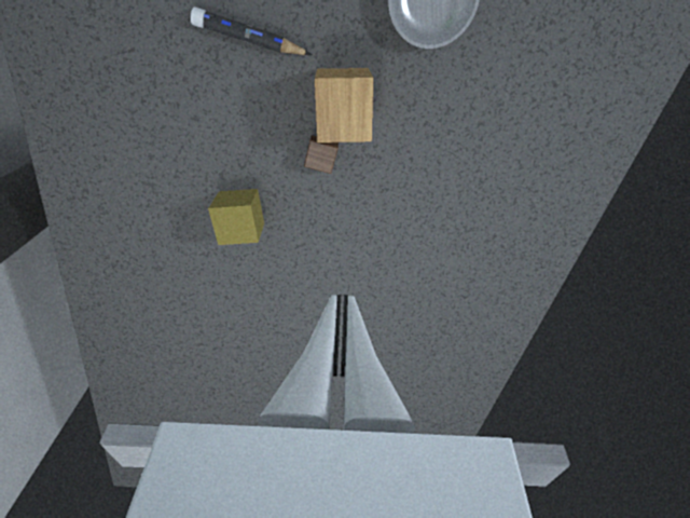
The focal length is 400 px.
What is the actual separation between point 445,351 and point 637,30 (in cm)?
46.2

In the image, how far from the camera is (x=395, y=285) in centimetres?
56.5

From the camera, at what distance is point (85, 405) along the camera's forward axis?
1.87 m

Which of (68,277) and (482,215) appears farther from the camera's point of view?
(68,277)

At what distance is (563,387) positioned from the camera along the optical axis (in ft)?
6.14

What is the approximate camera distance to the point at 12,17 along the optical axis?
1.259 feet

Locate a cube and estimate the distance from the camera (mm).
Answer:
(237,216), 449 mm

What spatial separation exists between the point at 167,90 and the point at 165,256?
0.695ft

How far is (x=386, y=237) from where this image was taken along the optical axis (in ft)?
1.72

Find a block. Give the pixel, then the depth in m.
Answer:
[344,105], 0.373 m

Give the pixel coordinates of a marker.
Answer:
(244, 32)

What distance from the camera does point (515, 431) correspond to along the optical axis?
204.4cm

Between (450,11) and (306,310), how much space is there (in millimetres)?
403

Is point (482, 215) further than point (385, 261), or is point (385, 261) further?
point (385, 261)

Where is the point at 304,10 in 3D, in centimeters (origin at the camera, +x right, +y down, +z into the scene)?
(-3.9, -23.9, 38.5)

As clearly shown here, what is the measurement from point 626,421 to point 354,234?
2.22 m

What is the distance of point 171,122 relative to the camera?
0.44 m

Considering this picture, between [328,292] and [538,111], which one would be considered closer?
[538,111]

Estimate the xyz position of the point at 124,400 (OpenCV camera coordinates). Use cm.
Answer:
(-37.7, 24.2, 68.5)

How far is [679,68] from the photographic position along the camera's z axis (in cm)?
42.0
